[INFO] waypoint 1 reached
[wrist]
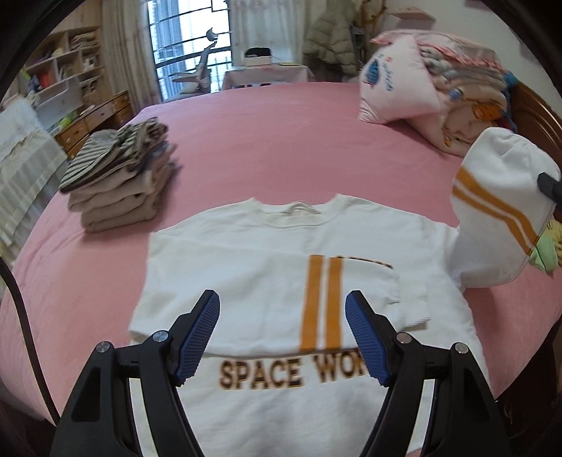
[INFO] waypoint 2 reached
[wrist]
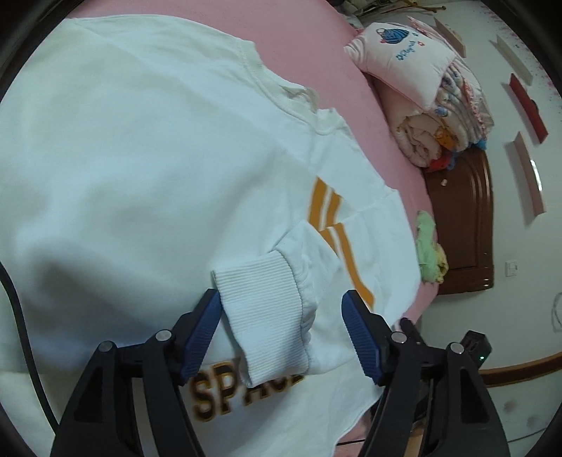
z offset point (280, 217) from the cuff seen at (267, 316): 0.03 metres
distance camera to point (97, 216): 0.07 metres
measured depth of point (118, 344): 0.07 metres
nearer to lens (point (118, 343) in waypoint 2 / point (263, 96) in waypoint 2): Point (118, 343) in waypoint 2
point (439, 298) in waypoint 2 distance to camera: 1.00 metres
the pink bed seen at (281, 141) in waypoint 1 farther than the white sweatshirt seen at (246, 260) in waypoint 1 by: 0.27 metres
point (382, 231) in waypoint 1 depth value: 0.35 metres
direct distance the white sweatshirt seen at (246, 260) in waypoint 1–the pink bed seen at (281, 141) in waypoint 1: 0.42 metres
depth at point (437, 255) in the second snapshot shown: 0.76 metres
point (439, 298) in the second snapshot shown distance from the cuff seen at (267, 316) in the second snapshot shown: 1.33 metres
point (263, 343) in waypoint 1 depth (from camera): 0.23 metres
